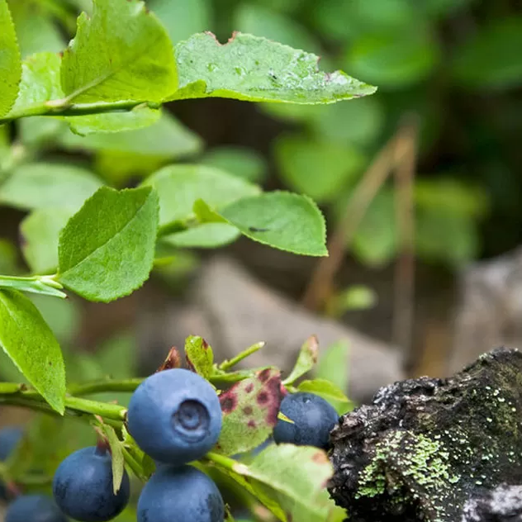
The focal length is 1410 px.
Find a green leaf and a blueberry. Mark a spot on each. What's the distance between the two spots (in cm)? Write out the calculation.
Green leaf: pixel (258, 72), depth ≈ 12.1 cm
Blueberry: pixel (175, 415), depth ≈ 11.3 cm
Offset in the image plane ≈ 3.0 cm
Depth offset = 12.1 - 11.3 = 0.8 cm
Straight-line distance = √(offset in the image plane² + depth offset²) = √(3.0² + 0.8²) = 3.1 cm
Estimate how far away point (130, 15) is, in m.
0.11
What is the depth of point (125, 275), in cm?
12.1
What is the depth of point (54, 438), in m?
0.15
